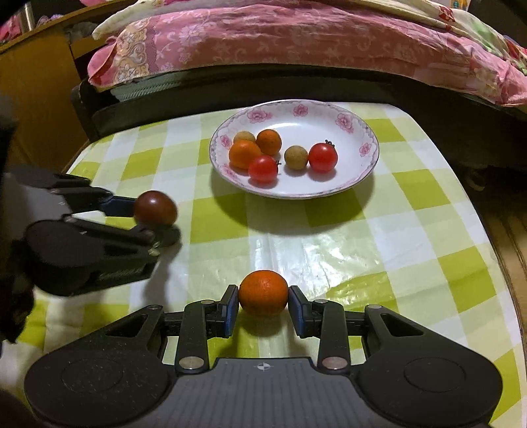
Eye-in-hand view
- camera-to-orange fruit at [264, 291] distance: 131 mm
- the dark red tomato at [264, 167] width: 28 mm
- the pink floral quilt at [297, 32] depth estimate: 255 mm
- the white flowered plate vs the dark red tomato at [264, 167] nearer: the dark red tomato
- est. distance the dark red tomato at [264, 167] to the white flowered plate at [302, 122]: 118 mm
